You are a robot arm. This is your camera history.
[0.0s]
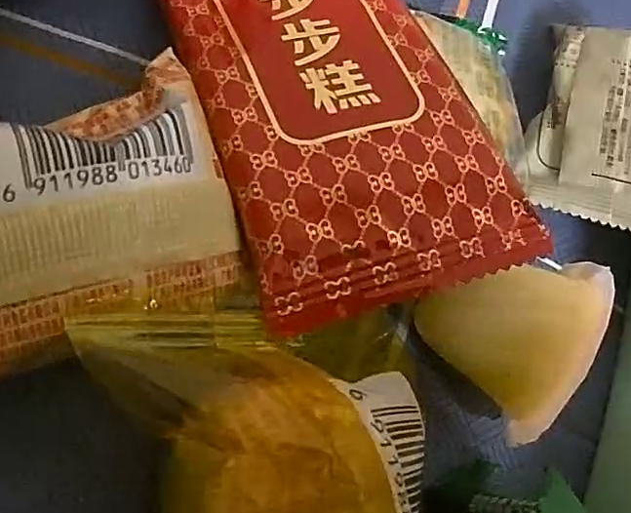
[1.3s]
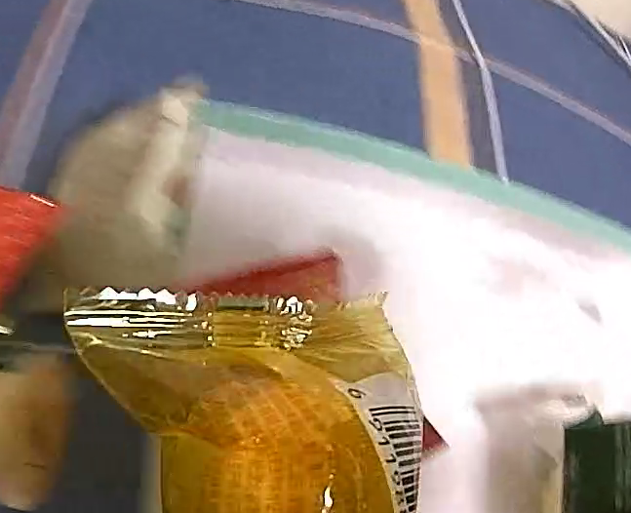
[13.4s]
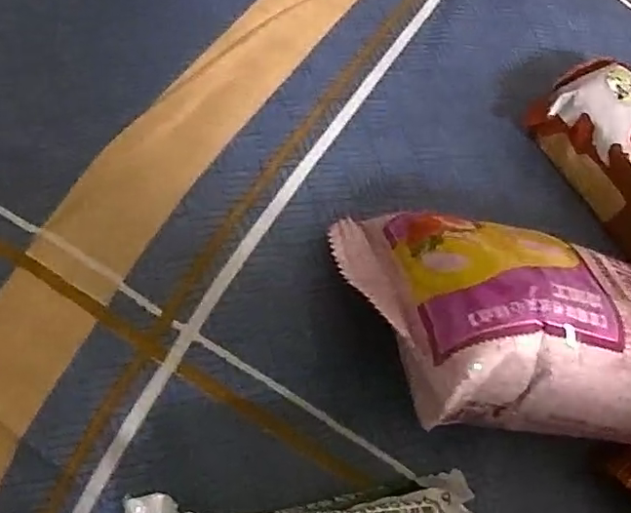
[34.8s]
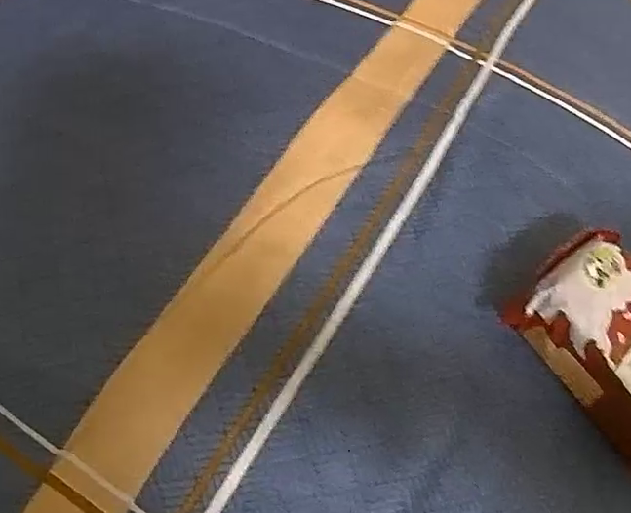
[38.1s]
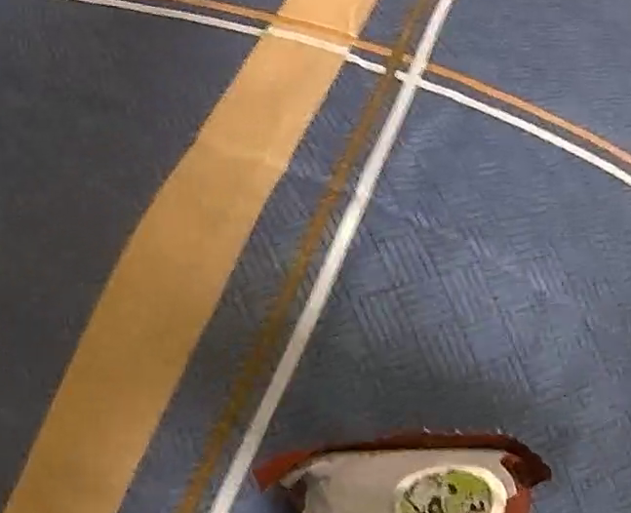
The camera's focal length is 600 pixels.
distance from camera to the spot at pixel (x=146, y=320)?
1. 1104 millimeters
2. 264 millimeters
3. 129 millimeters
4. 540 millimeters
3.
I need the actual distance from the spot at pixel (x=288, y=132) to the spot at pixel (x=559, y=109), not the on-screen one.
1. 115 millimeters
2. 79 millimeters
2.
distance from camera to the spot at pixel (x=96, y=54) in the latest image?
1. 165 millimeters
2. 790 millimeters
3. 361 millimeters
1.
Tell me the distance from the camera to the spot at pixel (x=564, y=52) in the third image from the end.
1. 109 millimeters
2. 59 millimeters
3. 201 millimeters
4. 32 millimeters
3.
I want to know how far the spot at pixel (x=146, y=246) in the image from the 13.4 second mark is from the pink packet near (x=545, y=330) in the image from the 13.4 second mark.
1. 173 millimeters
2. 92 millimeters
2.
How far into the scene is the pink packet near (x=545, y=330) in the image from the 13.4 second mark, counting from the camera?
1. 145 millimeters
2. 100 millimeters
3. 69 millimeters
2.
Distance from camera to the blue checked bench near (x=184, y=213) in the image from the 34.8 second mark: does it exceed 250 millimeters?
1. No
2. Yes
1.
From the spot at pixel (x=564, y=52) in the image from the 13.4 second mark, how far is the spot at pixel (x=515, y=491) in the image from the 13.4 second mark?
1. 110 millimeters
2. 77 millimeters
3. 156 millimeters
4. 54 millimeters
3.
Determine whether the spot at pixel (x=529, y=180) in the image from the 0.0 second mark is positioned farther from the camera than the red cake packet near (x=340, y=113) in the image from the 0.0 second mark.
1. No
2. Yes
2.
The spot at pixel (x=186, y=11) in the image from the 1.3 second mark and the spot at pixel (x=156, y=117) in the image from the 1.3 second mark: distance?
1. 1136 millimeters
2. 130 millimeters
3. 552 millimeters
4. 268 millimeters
2.
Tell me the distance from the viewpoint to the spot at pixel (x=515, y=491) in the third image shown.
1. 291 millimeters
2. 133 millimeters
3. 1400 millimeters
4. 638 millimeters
2.
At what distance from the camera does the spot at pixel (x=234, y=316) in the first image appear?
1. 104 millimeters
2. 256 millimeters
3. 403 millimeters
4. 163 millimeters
1.
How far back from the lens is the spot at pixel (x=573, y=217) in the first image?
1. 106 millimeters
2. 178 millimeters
2.
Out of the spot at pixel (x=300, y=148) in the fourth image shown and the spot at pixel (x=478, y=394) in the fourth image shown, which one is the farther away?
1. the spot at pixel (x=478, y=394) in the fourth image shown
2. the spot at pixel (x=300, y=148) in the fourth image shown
2.
